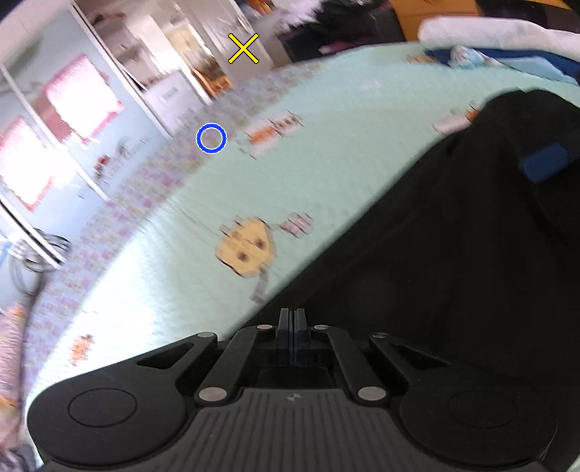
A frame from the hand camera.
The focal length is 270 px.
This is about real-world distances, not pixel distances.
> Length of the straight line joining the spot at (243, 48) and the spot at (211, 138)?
83 in
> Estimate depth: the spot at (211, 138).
29 in
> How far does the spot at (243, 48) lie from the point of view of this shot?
81 in
